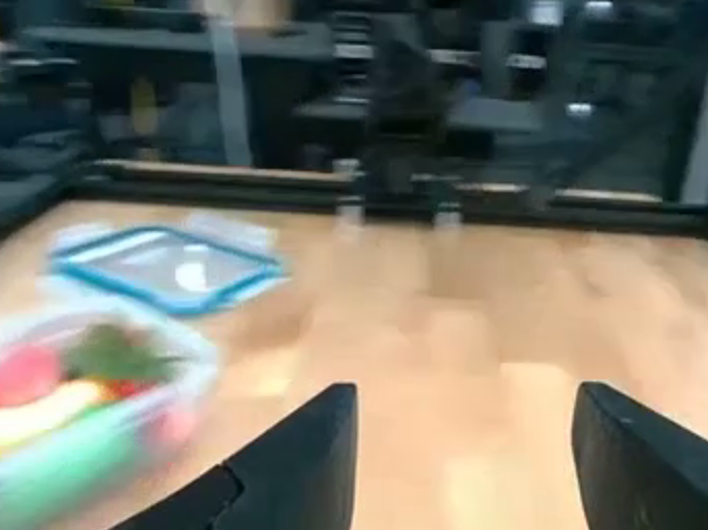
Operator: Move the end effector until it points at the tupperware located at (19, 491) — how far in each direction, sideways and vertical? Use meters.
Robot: 0.171 to the left, 0.115 down
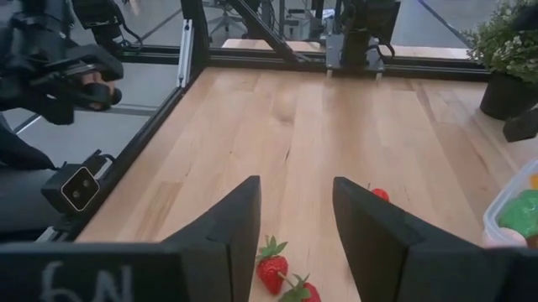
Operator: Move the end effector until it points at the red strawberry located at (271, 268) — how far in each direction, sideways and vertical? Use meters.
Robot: 0.007 to the left, 0.145 down
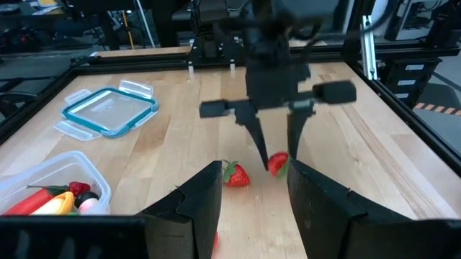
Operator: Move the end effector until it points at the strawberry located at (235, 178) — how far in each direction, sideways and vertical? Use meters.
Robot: 0.007 to the left, 0.106 down
